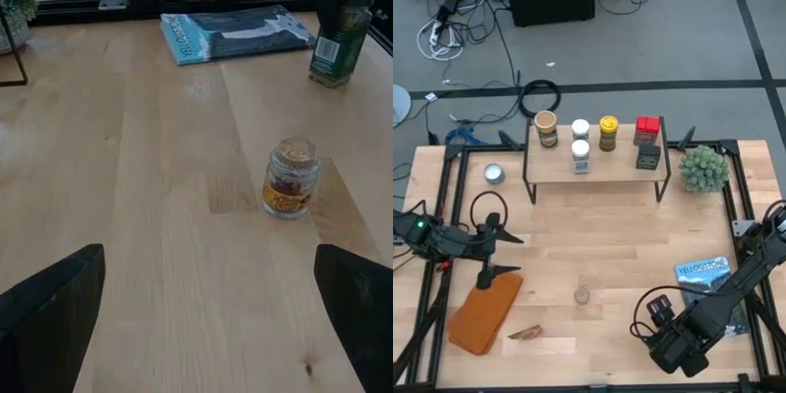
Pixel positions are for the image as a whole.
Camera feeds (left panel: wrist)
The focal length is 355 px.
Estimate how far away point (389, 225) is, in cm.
28.7
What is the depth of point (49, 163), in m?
0.358
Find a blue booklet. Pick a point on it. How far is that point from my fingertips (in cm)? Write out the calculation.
Where the fingertips would meet: pixel (212, 262), depth ≈ 11.0 cm
Blue booklet: pixel (237, 32), depth ≈ 55.1 cm
Ahead = object depth − fingertip depth = 55.1 − 11.0 = 44.1 cm
Right of the fingertips ≈ 8.1 cm
Down from the fingertips ≈ -28.3 cm
Straight-line distance = √(ahead² + right² + down²) = √(44.1² + 8.1² + (-28.3)²) = 53.0 cm
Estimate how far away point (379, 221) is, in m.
0.290
